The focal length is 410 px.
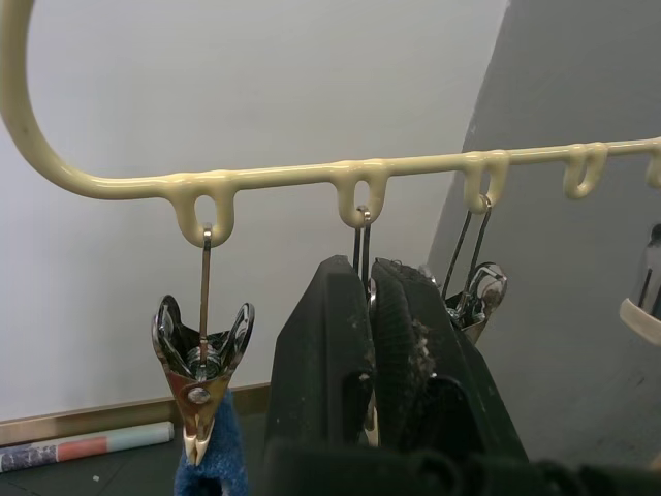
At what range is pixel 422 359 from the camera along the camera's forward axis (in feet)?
0.216

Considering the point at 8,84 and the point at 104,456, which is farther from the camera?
the point at 104,456

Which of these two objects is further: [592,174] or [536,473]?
[592,174]

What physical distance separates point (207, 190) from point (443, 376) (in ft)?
0.244

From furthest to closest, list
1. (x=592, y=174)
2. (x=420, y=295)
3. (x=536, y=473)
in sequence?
(x=592, y=174) > (x=420, y=295) > (x=536, y=473)

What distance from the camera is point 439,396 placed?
0.209 ft

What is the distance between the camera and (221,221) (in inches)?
4.61

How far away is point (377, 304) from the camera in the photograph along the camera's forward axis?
8.4 cm

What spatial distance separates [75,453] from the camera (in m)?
0.913

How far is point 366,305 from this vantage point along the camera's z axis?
76mm

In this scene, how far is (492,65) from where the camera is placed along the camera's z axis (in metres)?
0.830

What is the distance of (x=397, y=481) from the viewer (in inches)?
1.89

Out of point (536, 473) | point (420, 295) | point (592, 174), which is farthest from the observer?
point (592, 174)

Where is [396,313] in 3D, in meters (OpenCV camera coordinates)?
(0.012, 0.012, 0.076)

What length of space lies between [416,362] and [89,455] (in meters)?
1.137

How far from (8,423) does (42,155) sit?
3.487 feet

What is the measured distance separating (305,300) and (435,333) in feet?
0.085

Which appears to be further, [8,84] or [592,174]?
[592,174]

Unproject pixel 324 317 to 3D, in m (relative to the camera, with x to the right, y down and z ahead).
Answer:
(-0.001, 0.012, 0.071)

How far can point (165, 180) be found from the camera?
10.7 centimetres

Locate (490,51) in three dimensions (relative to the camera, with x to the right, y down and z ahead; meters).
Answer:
(0.350, -0.429, 0.879)
